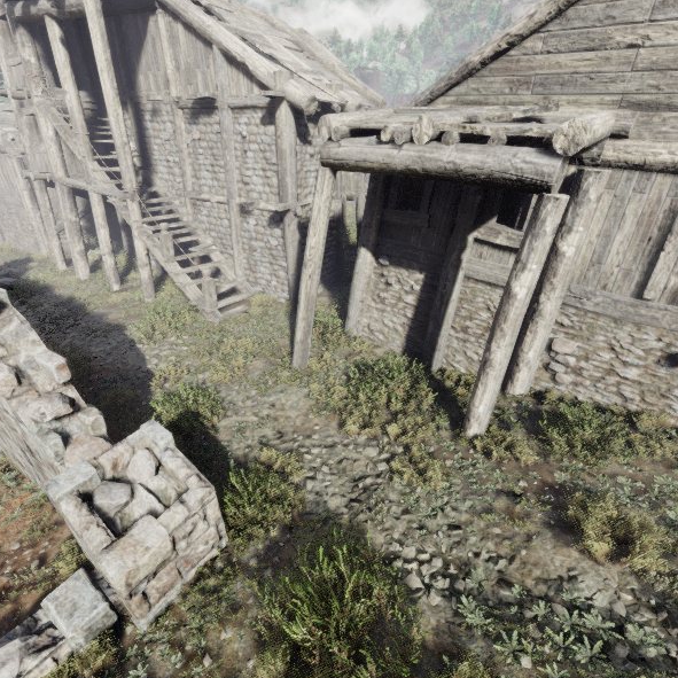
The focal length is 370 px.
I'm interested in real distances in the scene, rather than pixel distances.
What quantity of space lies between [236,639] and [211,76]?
14150 millimetres

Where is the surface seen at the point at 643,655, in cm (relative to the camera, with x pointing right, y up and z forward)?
(301, -313, 348)

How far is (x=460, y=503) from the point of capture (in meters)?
5.53

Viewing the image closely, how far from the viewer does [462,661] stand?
3647 millimetres

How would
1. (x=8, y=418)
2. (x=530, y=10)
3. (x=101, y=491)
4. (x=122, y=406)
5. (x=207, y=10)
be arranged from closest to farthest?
(x=101, y=491) < (x=8, y=418) < (x=530, y=10) < (x=122, y=406) < (x=207, y=10)

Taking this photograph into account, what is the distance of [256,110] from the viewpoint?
11.3 metres

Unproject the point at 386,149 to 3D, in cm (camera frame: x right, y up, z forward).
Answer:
(85, 339, 662)

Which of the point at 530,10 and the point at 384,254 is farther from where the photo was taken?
the point at 384,254

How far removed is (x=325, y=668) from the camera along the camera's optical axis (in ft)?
11.8

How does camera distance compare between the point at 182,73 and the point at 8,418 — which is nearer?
the point at 8,418

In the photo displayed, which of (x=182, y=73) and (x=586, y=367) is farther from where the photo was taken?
(x=182, y=73)

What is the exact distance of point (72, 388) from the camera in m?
5.64

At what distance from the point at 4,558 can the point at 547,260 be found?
10.5 m

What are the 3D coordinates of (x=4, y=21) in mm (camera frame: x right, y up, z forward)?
(-11679, 11093, 13393)

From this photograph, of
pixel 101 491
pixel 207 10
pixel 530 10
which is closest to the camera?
pixel 101 491

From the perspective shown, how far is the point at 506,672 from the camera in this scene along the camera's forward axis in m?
3.50

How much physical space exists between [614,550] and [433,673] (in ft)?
9.25

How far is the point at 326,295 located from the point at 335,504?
30.2 ft

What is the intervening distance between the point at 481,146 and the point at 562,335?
4117mm

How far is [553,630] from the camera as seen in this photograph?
12.5 ft

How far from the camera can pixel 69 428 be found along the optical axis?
549 cm

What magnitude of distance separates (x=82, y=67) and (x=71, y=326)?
9.94 meters

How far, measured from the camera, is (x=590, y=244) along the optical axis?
22.2 ft
